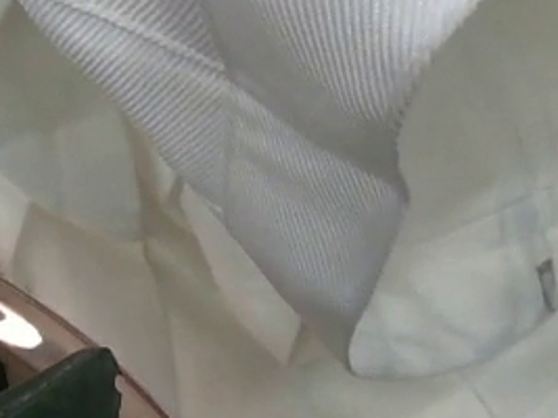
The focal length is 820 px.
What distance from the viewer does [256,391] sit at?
1.038 ft

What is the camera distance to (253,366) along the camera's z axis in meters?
0.318

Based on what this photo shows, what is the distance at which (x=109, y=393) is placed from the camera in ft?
0.494

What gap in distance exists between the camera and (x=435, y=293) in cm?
24.1

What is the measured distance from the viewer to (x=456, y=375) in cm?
31.8

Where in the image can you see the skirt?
[297,38]

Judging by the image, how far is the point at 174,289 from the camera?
323 millimetres
